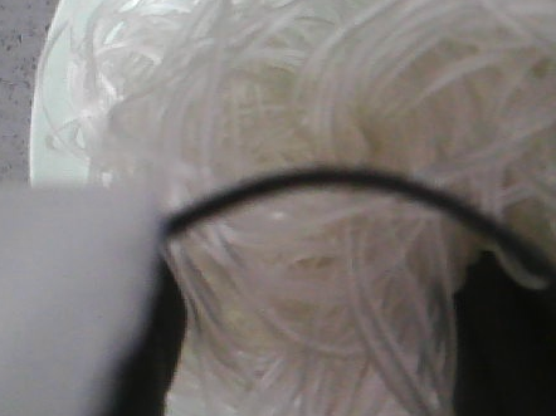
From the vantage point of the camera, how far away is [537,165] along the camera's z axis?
0.122 metres

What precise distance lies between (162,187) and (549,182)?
9.0 cm

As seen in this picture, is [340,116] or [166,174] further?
[166,174]

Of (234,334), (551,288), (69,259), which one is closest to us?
(551,288)

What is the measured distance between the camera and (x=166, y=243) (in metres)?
0.135

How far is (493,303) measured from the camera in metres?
0.099

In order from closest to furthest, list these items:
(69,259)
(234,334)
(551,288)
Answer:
(551,288)
(69,259)
(234,334)

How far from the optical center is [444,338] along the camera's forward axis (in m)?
0.121

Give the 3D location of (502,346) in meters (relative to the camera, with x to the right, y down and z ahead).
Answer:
(0.033, 0.020, 0.092)

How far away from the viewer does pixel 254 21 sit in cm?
15.5

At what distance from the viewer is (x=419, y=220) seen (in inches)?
4.82

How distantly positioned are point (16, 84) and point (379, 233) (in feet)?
0.566

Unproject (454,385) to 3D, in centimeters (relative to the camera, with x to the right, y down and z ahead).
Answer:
(3.2, 3.2, 11.4)

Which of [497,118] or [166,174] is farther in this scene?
[166,174]

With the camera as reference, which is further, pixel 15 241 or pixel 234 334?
pixel 234 334

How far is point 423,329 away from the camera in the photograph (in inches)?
4.86

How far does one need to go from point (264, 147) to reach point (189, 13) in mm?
58

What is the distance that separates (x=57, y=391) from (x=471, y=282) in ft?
0.222

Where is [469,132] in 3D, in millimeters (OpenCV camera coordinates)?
(39, -15, 124)

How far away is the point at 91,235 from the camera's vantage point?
12.4 centimetres

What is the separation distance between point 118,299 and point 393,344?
55 mm

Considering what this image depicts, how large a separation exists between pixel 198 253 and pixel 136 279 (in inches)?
1.11

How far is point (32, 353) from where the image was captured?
0.097m
